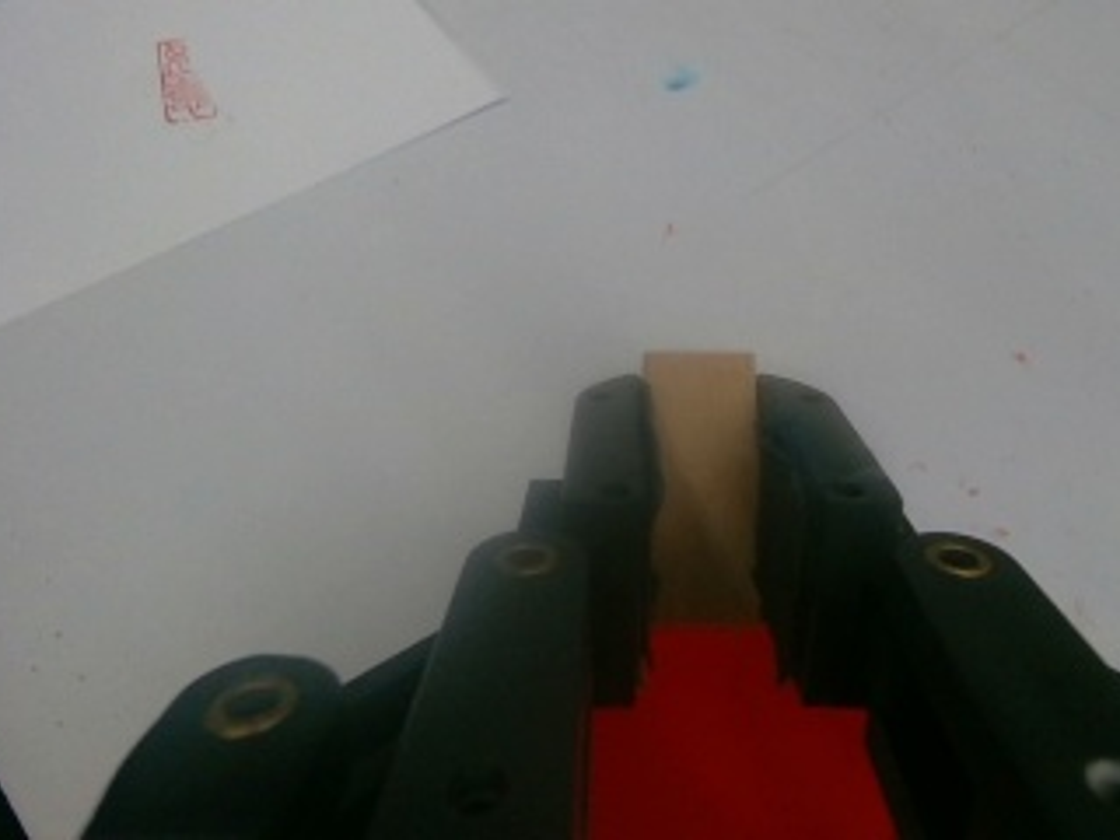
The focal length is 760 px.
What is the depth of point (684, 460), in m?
0.098
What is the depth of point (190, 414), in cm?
16.7
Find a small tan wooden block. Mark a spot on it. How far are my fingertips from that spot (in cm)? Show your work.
Where the fingertips would meet: at (695, 464), depth ≈ 11.2 cm
Small tan wooden block: at (701, 435), depth ≈ 9.9 cm
Ahead = object depth − fingertip depth = 9.9 − 11.2 = -1.3 cm
Right of the fingertips ≈ 0.0 cm
Down from the fingertips ≈ -0.4 cm
Straight-line distance = √(ahead² + right² + down²) = √((-1.3)² + 0.0² + (-0.4)²) = 1.4 cm
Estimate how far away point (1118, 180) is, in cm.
24.5
